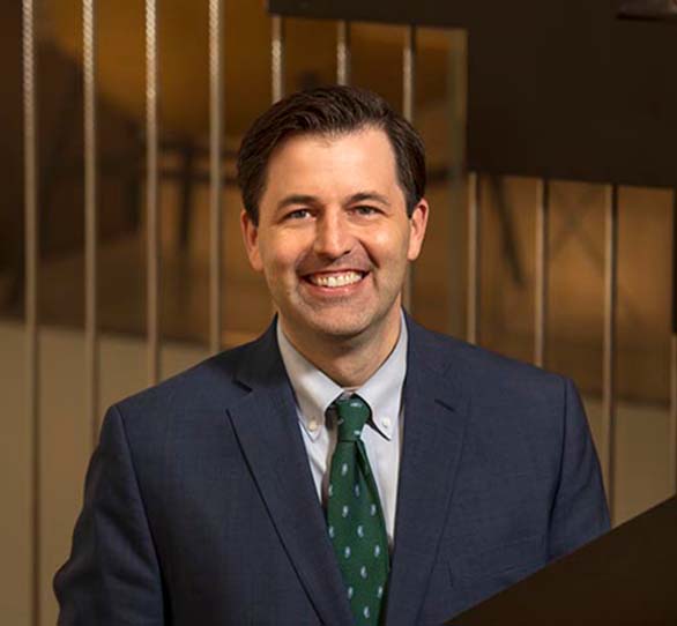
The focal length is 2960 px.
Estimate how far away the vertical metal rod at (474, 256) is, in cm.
466.2
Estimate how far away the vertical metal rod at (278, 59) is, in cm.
462.9
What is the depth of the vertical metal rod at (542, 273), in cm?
461.4
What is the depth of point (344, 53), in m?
4.569
